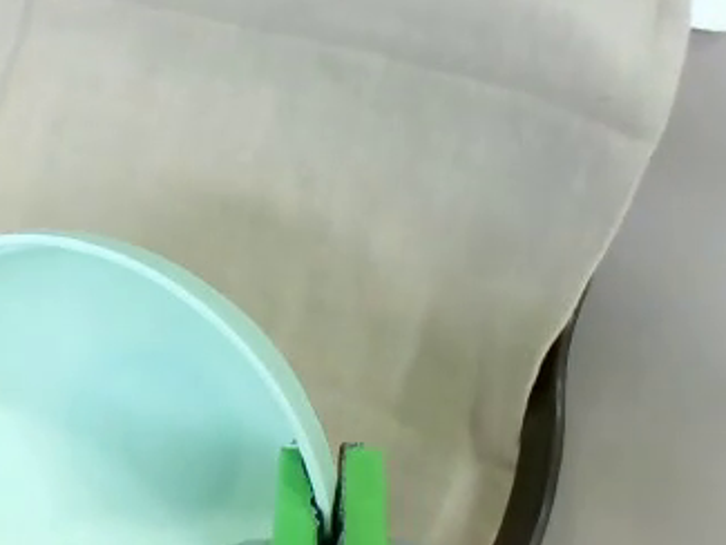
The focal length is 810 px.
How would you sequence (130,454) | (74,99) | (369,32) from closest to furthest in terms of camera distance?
(130,454)
(369,32)
(74,99)

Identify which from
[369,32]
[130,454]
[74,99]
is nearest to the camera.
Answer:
[130,454]

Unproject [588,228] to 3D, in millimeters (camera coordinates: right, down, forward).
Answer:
(59, -11, 207)

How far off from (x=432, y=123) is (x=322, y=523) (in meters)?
0.12

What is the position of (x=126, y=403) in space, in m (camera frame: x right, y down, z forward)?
(-0.053, 0.029, 0.174)

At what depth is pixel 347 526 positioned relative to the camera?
0.436ft

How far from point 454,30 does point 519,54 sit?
20mm

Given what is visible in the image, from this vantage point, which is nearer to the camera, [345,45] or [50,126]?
[345,45]

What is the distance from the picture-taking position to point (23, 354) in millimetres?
169

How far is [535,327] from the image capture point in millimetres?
214

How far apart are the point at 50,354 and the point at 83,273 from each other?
0.91 inches

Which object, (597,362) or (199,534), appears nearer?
(199,534)

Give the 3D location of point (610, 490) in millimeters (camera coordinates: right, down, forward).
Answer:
(78, 67, 239)

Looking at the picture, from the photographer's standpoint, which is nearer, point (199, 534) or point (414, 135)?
point (199, 534)

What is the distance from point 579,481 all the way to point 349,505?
126mm

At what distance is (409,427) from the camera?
23.5cm

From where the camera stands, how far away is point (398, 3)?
0.22m

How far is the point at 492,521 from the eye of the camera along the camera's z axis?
0.23 m

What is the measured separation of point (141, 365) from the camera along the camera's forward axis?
17.0 cm

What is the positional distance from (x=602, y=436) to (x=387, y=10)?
0.14 metres

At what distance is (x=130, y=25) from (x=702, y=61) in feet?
0.58

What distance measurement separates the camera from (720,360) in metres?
0.23

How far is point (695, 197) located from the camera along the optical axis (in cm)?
22.9
